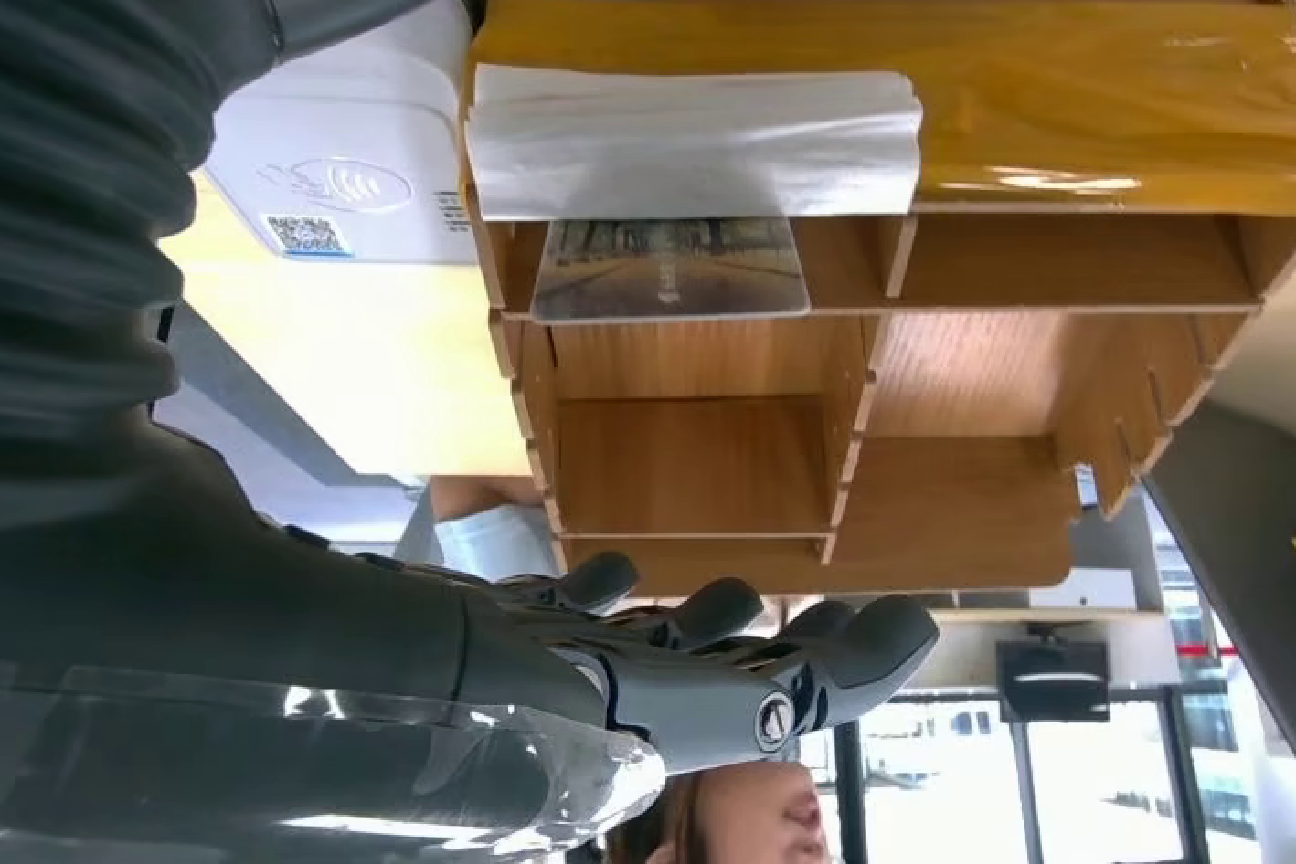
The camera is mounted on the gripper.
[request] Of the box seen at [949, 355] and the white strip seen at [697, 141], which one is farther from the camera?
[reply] box
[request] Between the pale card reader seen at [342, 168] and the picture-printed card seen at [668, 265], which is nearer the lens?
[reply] picture-printed card
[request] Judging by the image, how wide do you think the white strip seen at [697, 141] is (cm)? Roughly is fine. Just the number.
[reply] 3
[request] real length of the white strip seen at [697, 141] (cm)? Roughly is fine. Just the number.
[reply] 9
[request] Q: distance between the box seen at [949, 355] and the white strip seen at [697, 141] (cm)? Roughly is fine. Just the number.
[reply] 15
